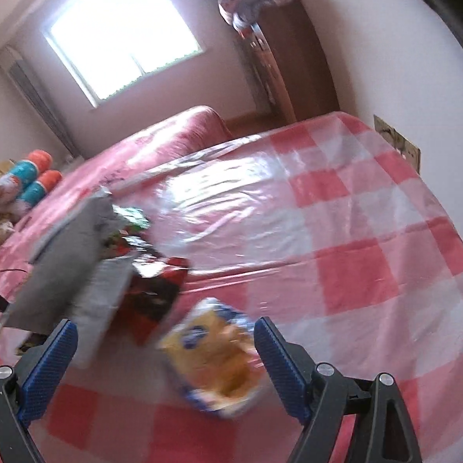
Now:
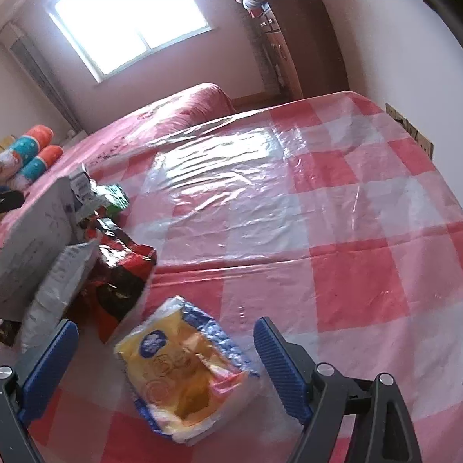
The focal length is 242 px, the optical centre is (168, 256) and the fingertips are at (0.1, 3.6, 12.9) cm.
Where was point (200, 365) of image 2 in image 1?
[236, 349]
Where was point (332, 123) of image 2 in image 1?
[325, 144]
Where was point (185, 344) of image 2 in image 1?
[221, 334]
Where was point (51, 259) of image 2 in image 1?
[82, 273]
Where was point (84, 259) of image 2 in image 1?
[126, 270]
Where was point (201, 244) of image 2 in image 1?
[222, 255]
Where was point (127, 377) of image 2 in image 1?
[172, 369]
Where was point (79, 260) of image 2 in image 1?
[121, 271]
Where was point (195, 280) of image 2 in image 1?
[222, 285]
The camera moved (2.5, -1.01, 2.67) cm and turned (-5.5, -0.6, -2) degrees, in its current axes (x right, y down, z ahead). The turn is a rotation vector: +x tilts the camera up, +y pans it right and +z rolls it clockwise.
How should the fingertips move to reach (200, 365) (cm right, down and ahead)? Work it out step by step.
In image 1: (236, 349)
Lens distortion: large, but it has little effect on this depth
Without the rotation = (236, 349) rotated by (5.5, 0.6, 2) degrees = (234, 326)
Shift in y = 326 − 365 = -39 px
Pixels from centre = 326 − 256 = 70 px
Depth = (focal length × move down − pixels from centre × move ahead) ÷ shift = (242 × (-1.01) − 70 × 2.67) ÷ (-39) = (-244.42 − 186.9) ÷ (-39) = -431.32 ÷ (-39) = 11.1 cm
Right of the camera ≈ 1.6 cm
Down from the camera ≈ 5.4 cm
From the fingertips = (right, down, depth) − fingertips = (1.6, 5.4, 11.1) − (0.1, 3.6, 12.9) = (1.5, 1.8, -1.8) cm
Between the fingers? maybe
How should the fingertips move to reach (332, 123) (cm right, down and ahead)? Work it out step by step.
In image 1: (325, 144)
Lens distortion: too large to triangulate
Estimated depth ≈ 18.7 cm
Right of the camera ≈ 17.8 cm
Down from the camera ≈ -14.4 cm
From the fingertips = (right, down, depth) − fingertips = (17.8, -14.4, 18.7) − (0.1, 3.6, 12.9) = (17.7, -18.0, 5.8) cm
Between the fingers? no
